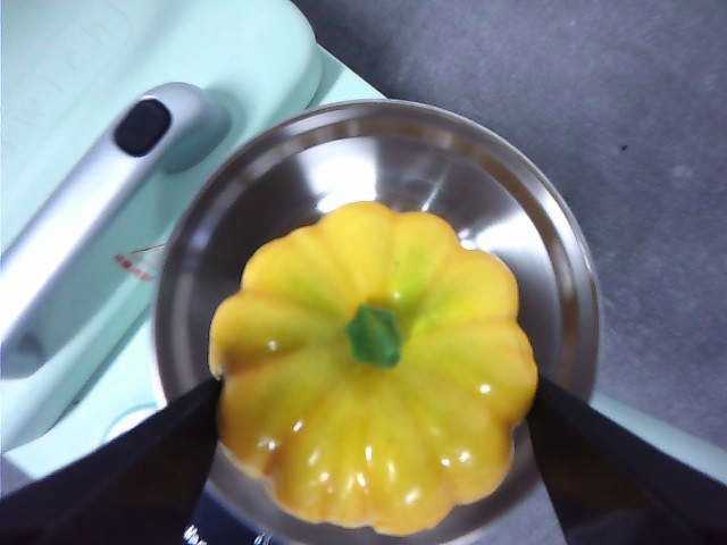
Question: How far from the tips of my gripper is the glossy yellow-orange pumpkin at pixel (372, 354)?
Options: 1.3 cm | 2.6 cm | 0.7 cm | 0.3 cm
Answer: 2.6 cm

